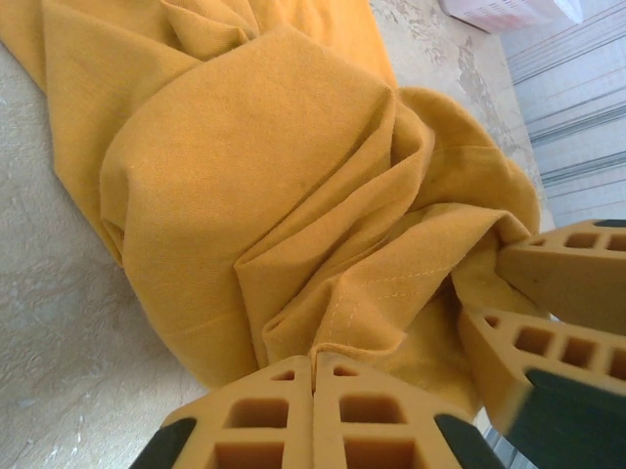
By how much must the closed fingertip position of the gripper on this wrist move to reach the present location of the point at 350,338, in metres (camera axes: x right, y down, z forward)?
(0.012, -0.002, 0.022)

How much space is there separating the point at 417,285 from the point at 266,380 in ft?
0.220

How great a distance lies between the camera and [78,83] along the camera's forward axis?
0.407ft

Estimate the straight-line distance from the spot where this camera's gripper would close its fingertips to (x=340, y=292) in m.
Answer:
0.029

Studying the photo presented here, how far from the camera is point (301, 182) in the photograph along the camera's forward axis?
0.133 metres

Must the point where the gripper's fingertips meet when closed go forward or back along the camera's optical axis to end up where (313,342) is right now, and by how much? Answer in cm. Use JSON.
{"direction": "forward", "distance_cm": 2.0}

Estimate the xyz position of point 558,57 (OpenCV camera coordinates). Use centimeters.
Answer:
(41.3, -28.9, 62.3)

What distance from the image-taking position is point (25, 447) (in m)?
0.115

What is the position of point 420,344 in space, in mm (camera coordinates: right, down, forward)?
(42, 42, 143)

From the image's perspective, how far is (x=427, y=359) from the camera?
0.460 feet

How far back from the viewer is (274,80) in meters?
0.128

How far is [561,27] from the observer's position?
24.18 inches

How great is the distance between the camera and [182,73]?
0.398 ft

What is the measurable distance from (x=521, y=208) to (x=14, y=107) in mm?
195

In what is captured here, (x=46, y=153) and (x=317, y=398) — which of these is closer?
(x=317, y=398)

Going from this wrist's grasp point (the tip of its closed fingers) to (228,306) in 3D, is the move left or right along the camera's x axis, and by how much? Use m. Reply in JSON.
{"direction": "left", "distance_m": 0.029}

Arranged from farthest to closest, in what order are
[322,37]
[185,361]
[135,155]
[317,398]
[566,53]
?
[566,53] → [322,37] → [185,361] → [135,155] → [317,398]

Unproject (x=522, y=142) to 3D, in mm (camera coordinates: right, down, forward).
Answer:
(328, -138, 581)

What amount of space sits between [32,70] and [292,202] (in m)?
0.102

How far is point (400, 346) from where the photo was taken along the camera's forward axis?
0.453 ft

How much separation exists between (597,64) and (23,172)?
762 mm

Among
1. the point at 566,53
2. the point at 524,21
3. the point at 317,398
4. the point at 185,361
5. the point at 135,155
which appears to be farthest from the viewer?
the point at 566,53

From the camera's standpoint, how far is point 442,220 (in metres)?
0.133

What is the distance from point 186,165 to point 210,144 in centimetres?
1.1

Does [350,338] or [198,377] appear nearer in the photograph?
[350,338]

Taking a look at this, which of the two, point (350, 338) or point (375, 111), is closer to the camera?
point (350, 338)

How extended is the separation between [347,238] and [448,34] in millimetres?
423
